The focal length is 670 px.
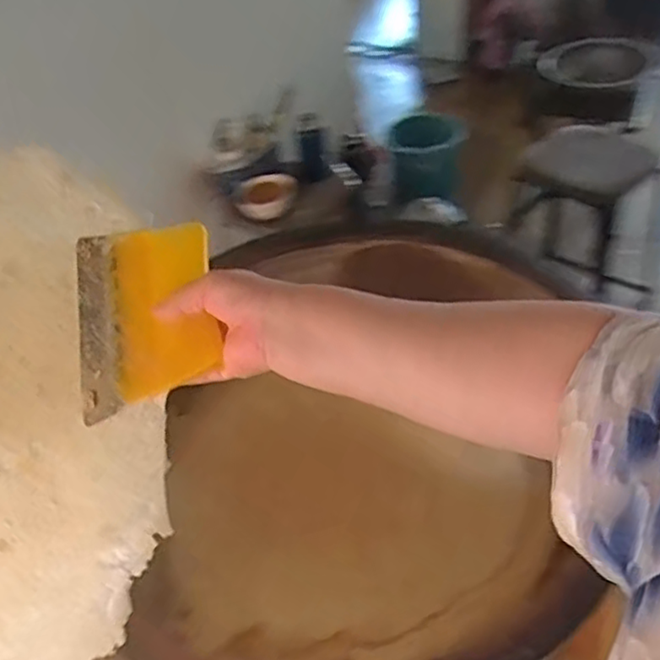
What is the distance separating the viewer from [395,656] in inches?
29.71

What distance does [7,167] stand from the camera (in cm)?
56.9

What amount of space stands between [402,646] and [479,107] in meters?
1.61

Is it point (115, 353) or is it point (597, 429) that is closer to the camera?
point (597, 429)

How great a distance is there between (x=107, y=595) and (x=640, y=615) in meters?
0.37

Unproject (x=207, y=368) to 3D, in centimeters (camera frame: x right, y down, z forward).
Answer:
(-9.2, 2.9, 50.2)

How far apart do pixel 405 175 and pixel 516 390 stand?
6.310 feet

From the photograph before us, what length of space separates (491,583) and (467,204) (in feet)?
4.30

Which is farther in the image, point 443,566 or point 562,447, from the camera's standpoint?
point 443,566

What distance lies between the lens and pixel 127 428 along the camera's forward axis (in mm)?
488

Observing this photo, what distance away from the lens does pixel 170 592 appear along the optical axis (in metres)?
0.79

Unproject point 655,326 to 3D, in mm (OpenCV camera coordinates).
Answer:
(172, -2, 353)

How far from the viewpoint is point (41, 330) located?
1.722 ft

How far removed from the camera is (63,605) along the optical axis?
0.47 metres

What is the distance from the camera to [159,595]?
0.79 meters

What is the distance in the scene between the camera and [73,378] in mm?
502

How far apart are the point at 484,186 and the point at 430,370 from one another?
1455 millimetres

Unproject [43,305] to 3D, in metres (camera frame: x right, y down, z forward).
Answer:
(-0.229, -0.020, 0.535)

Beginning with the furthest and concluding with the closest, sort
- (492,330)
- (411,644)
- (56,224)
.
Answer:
(411,644) > (56,224) > (492,330)

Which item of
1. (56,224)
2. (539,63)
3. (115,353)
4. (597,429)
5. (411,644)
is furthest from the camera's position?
(539,63)

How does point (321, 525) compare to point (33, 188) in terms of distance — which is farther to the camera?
point (321, 525)

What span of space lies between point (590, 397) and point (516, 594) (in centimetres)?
48.9

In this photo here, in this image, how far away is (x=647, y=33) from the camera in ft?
6.30
